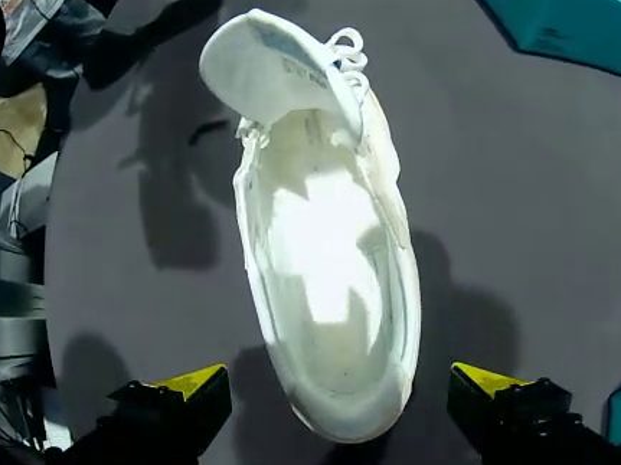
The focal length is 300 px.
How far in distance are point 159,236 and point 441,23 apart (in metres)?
0.385

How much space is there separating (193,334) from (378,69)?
295 millimetres

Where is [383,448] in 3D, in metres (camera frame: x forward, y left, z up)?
(0.189, -0.054, -0.167)

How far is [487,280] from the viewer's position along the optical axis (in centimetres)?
21.0

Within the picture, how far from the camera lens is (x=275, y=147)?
153mm

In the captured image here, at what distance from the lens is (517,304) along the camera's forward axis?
20.1cm

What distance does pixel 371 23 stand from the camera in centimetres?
28.8

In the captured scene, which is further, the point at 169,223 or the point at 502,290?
the point at 169,223

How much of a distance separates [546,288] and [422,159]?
0.514 feet

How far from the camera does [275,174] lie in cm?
15.4

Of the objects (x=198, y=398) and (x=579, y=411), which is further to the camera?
(x=579, y=411)

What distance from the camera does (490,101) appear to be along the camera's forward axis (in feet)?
0.812

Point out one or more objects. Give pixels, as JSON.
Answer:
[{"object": "shoe", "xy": [330, 275]}]

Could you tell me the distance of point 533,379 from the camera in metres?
0.183

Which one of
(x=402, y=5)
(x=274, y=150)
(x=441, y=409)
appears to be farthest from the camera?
(x=402, y=5)

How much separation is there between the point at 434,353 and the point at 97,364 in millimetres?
317

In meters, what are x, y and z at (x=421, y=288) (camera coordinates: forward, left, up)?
(0.216, -0.083, -0.041)

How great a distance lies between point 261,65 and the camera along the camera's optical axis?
0.109 meters
